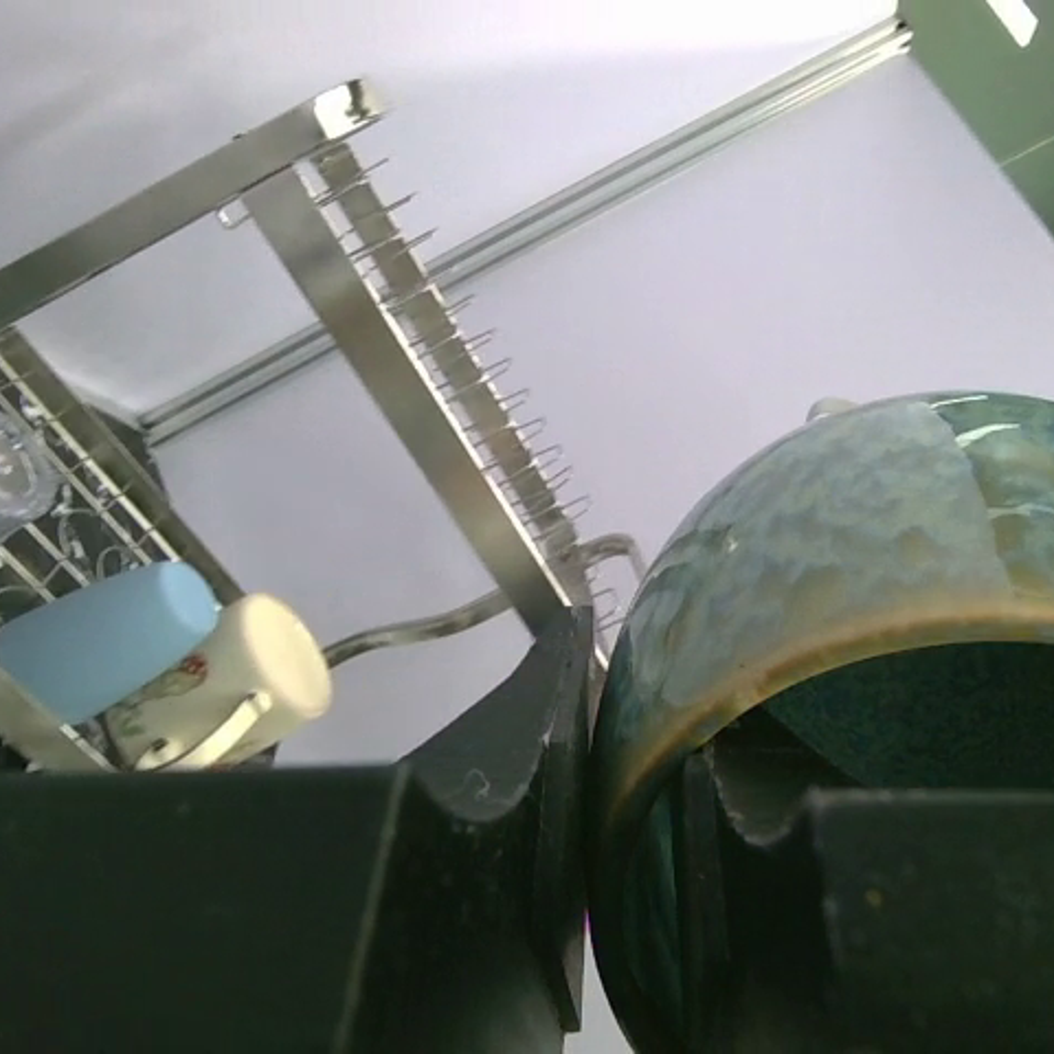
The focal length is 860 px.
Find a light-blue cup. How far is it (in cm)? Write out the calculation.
Pixel: (106, 637)
Edge pixels: (81, 590), (142, 687)
Size in pixels = √((142 - 81)² + (687 - 590)²) = 115 px
Real size ≈ 6.9 cm
Depth = focal length × real size / size in pixels = 860 × 6.9 / 115 = 51.6 cm
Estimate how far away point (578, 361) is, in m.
0.925
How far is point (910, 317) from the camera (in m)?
0.896
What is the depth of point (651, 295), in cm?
93.3
